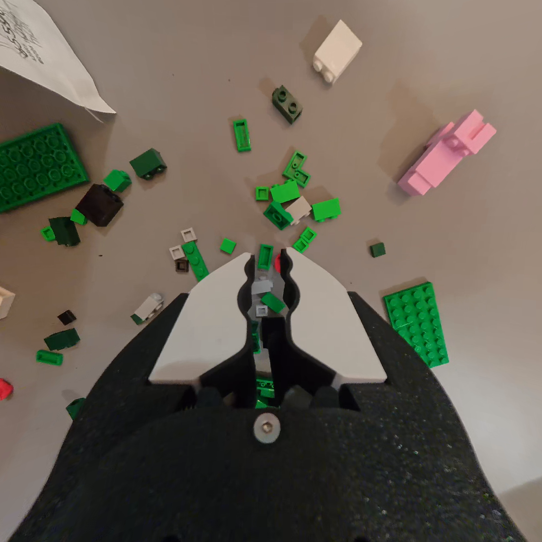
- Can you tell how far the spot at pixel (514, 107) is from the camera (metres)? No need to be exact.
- About 0.13 m from the camera.
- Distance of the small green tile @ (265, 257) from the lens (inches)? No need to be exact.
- Roughly 6 in.
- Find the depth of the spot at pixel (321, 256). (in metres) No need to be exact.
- Somewhere near 0.15 m.
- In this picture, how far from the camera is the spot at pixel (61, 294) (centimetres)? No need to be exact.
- I'd estimate 16 cm.
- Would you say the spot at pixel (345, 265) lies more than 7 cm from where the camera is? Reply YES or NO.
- YES
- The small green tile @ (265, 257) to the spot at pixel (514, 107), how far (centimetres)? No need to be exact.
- They're about 17 cm apart.
